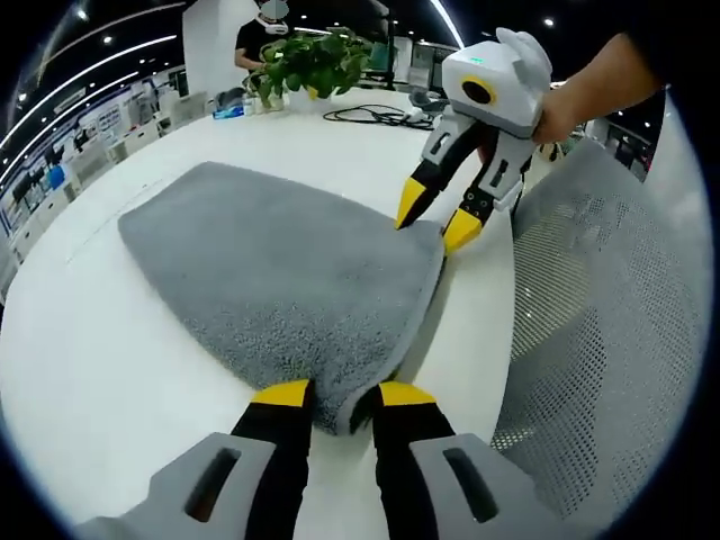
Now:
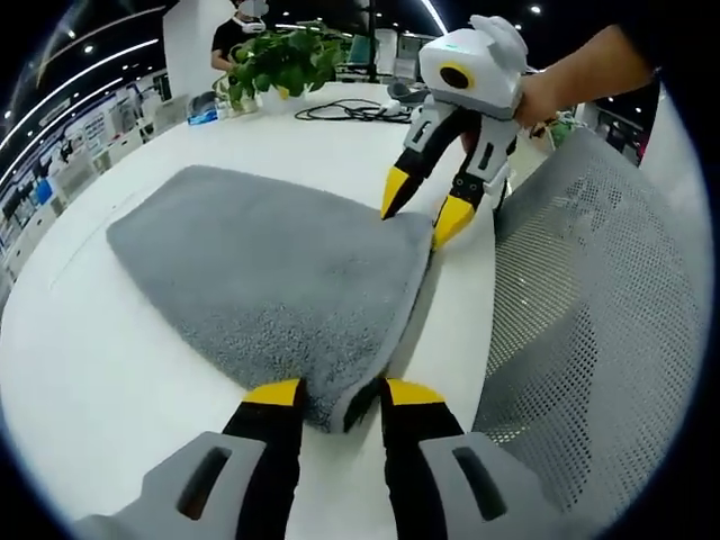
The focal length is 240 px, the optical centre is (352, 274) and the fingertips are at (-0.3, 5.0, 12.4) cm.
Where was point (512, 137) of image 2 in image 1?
[527, 156]
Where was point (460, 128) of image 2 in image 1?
[477, 142]
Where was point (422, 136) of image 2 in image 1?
[440, 148]
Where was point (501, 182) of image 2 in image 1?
[512, 199]
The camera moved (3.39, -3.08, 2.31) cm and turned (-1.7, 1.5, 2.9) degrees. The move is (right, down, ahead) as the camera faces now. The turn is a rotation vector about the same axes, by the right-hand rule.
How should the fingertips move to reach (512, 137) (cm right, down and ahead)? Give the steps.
Match in image 1: (527, 156)
Lens distortion: too large to triangulate
Depth by eye ≈ 13.3 cm
Right of the camera ≈ 12.6 cm
Down from the camera ≈ -10.7 cm
Offset = (right, down, depth) - fingertips = (12.6, -10.7, 13.3) - (-0.3, 5.0, 12.4) = (12.9, -15.7, 0.9) cm
Is that point where the fingertips would close? no
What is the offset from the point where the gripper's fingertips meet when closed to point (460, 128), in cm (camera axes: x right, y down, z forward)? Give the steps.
Match in image 1: (477, 142)
Lens distortion: too large to triangulate
Depth by eye ≈ 17.8 cm
Right of the camera ≈ 10.2 cm
Down from the camera ≈ -13.7 cm
Offset = (right, down, depth) - fingertips = (10.2, -13.7, 17.8) - (-0.3, 5.0, 12.4) = (10.5, -18.7, 5.4) cm
Is that point where the fingertips would close? no
